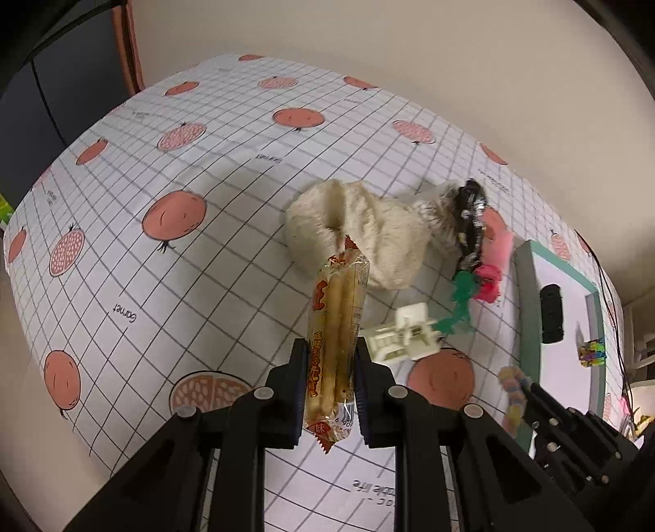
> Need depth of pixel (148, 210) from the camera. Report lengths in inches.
8.1
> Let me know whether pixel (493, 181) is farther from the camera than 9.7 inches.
Yes.
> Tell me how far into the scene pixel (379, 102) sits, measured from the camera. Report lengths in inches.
13.8
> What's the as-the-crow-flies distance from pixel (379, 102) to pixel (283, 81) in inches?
7.0
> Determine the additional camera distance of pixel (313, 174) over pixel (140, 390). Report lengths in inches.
4.2
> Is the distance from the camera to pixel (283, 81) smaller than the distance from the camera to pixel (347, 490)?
No.
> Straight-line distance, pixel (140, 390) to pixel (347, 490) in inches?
6.9
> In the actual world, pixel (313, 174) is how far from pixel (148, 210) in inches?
7.1
